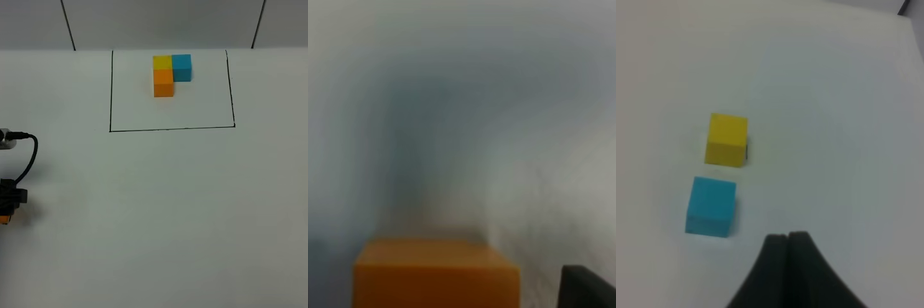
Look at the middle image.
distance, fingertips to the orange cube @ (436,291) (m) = 0.018
